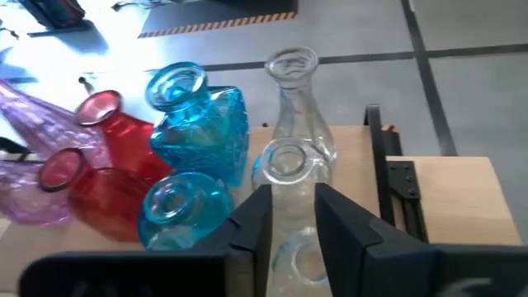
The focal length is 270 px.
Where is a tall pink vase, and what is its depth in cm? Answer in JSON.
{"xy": [43, 122], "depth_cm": 26.7}
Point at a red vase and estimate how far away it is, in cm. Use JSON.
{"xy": [127, 131], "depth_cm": 24.7}
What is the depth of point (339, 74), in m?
1.758
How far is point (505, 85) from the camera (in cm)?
152.0
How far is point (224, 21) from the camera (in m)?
2.319
